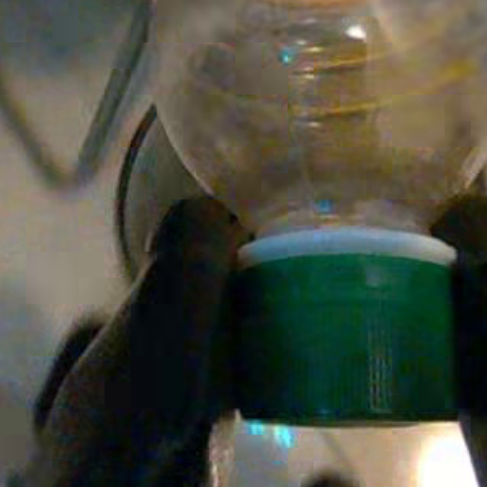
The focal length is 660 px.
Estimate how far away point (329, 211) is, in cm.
8.8
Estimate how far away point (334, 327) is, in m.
0.072
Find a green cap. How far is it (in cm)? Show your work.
Position in the image: (348, 334)
Endpoints: (340, 229), (342, 425)
Size in the image = sqrt((342 - 340)^2 + (425 - 229)^2) = 196 px
Real size ≈ 2.1 cm
Distance = focal length * real size / size in the image = 660 * 2.1 / 196 = 7.1 cm
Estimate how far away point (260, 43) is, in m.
0.096
